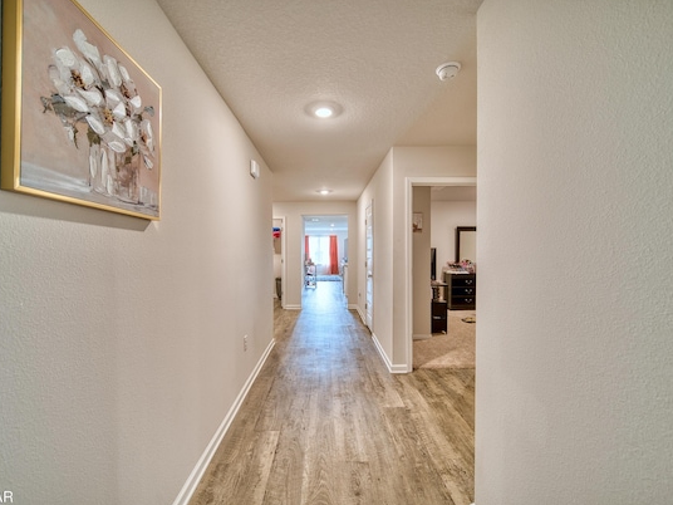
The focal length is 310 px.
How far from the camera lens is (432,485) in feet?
5.36

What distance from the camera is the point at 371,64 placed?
1.71 meters

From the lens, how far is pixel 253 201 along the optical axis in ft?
9.87

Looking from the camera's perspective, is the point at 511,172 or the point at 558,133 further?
the point at 511,172

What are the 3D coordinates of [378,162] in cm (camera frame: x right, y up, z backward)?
(50, 109, -375)

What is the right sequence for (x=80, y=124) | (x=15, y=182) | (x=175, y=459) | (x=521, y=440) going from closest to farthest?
(x=15, y=182) → (x=80, y=124) → (x=521, y=440) → (x=175, y=459)

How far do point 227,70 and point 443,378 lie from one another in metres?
3.12

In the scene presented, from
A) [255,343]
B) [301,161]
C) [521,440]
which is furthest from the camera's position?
[301,161]

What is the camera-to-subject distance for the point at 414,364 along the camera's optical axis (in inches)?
134

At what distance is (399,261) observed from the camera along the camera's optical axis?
3.15m

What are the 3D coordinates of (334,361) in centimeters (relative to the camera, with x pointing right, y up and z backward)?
(-3, -124, -350)

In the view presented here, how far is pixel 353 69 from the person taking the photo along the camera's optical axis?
175cm

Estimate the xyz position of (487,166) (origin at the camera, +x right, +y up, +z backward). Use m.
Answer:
(0.62, 0.35, -1.29)

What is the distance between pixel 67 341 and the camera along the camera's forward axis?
0.80 metres

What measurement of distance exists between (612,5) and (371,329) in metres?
4.27

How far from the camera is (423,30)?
146 centimetres

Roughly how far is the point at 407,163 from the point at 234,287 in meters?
2.05

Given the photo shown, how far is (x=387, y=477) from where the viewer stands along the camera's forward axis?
5.48ft

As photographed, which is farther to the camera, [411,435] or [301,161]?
[301,161]

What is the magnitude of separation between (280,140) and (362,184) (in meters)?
2.23

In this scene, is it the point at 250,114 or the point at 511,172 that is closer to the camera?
the point at 511,172

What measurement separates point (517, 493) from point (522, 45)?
1.51 meters

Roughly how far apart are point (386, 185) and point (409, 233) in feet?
2.26
